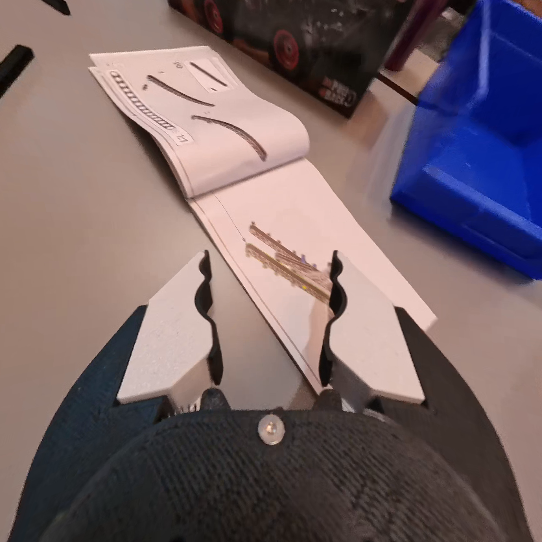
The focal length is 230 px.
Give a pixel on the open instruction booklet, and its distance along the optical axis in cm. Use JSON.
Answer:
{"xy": [234, 132], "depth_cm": 19.0}

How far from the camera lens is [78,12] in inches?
9.25

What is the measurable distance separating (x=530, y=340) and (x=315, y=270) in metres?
0.224

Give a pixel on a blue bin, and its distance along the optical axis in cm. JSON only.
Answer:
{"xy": [483, 146], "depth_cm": 33.4}

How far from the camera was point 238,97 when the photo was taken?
240 millimetres

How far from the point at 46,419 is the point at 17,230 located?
116mm

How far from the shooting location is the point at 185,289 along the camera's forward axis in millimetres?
97

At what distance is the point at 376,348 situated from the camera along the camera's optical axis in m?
0.072

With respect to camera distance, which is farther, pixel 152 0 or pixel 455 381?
pixel 152 0

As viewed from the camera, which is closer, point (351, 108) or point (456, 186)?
point (456, 186)

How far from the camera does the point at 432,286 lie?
0.212 metres

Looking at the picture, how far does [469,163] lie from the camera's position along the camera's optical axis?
30.6 cm

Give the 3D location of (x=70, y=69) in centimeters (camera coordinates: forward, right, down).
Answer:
(20.5, -18.0, -18.1)

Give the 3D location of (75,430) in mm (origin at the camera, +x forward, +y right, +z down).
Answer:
(53, -45, 37)

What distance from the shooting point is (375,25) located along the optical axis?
0.685 feet

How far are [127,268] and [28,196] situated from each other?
84mm

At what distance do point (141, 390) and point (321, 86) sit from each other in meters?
0.336

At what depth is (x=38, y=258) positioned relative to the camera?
0.467 feet
